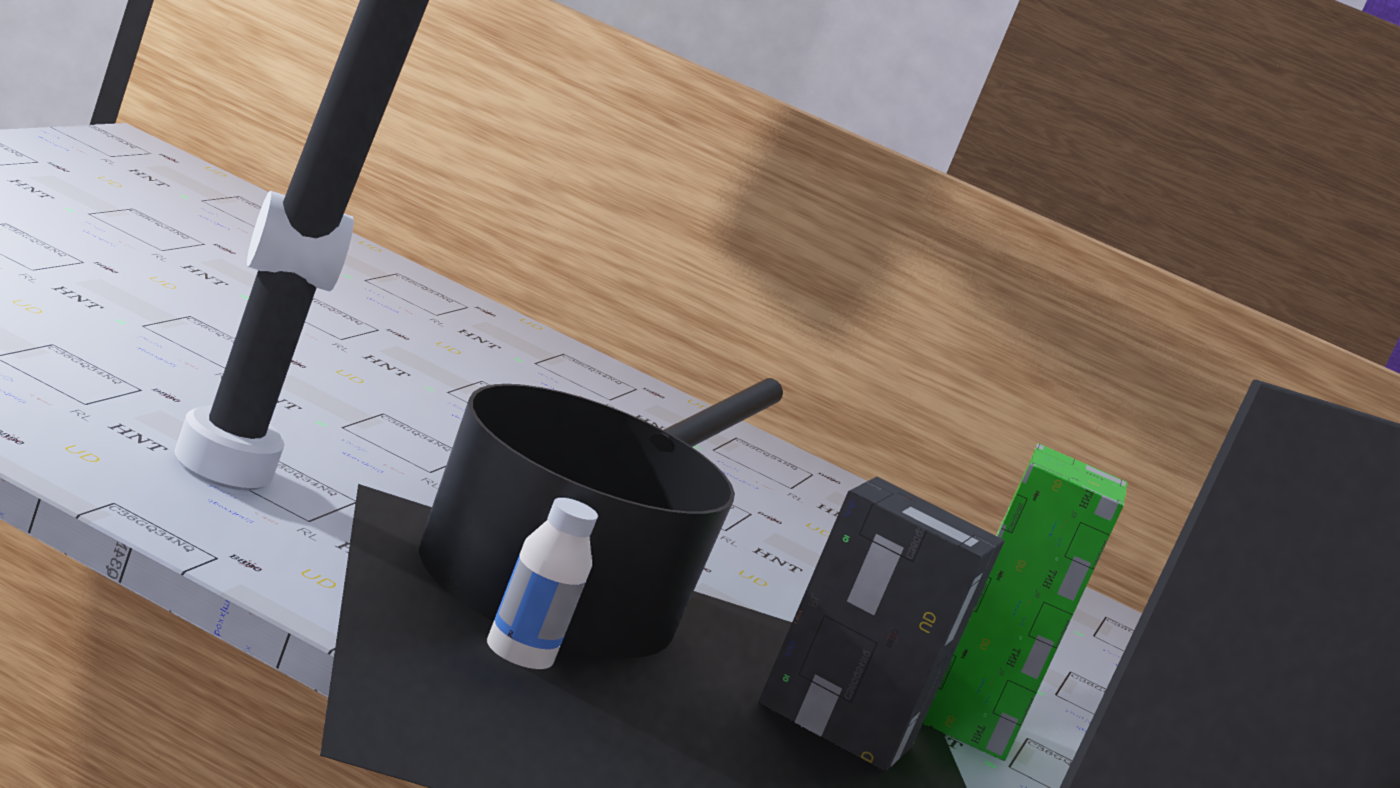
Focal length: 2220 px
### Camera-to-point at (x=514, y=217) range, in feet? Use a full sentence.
In this image, the depth of the point at (x=514, y=217) is roughly 7.4 feet.

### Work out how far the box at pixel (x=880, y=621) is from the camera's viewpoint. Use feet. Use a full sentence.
The box at pixel (x=880, y=621) lies at roughly 4.9 feet from the camera.

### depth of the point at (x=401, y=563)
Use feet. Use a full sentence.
Seen from the camera, the point at (x=401, y=563) lies at a depth of 5.0 feet.

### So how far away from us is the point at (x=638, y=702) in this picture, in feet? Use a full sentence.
The distance between the lens and the point at (x=638, y=702) is 4.8 feet.

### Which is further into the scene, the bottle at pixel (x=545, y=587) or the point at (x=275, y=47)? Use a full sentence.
Ranking the bottle at pixel (x=545, y=587) and the point at (x=275, y=47) by depth, the farther comes out as the point at (x=275, y=47).

